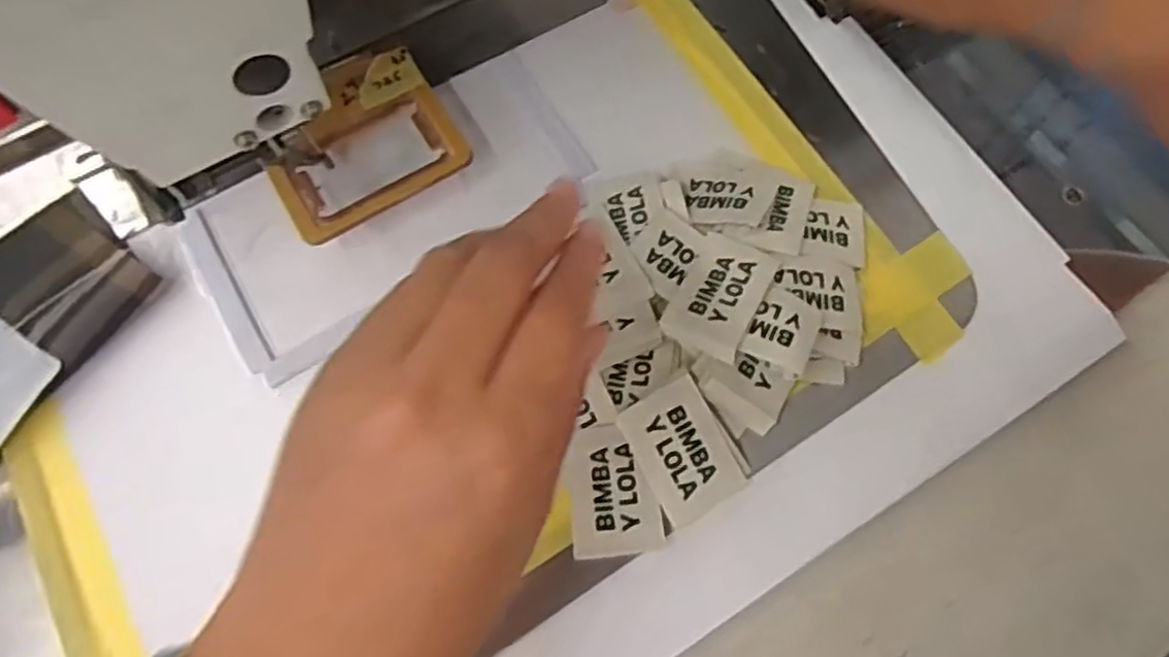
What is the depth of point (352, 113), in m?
0.335
